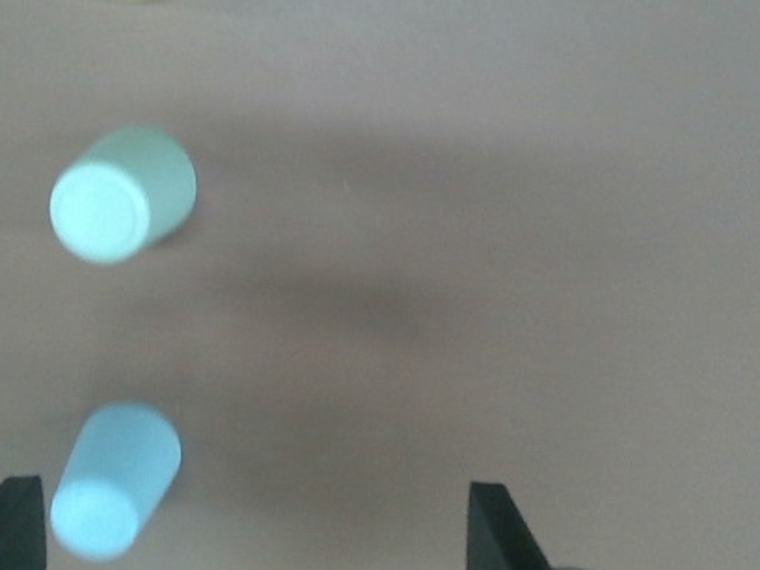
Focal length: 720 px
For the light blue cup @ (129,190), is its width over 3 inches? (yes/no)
No
